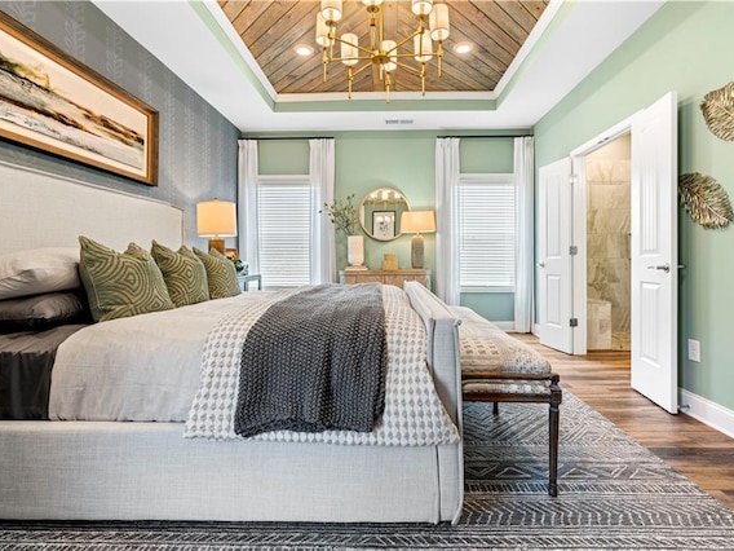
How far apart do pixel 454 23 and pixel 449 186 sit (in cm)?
193

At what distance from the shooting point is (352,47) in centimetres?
303

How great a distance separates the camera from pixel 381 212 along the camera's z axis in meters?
5.44

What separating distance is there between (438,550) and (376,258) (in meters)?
4.25

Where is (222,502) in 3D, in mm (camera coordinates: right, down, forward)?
(-506, 800, 1498)

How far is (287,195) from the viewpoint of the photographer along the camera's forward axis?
550 centimetres

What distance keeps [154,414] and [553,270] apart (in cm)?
414

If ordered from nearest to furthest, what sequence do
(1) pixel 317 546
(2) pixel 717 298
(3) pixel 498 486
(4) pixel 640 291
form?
1. (1) pixel 317 546
2. (3) pixel 498 486
3. (2) pixel 717 298
4. (4) pixel 640 291

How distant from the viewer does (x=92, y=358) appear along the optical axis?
1549 mm

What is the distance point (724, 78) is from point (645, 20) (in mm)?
985

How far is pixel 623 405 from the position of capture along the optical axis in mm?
2763

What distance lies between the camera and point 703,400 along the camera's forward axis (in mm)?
2477

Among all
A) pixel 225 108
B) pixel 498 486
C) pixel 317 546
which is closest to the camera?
pixel 317 546

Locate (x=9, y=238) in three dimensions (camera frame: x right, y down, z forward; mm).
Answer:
(-1734, -179, 2112)

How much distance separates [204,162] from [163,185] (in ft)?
3.04

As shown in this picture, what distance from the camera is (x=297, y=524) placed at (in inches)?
61.1

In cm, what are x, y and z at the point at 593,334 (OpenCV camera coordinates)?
(254, 66, 457)

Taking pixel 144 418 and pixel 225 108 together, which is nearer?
pixel 144 418

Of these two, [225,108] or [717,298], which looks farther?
[225,108]

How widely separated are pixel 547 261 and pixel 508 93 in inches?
73.7

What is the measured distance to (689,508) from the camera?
1572 millimetres

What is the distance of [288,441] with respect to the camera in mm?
1469
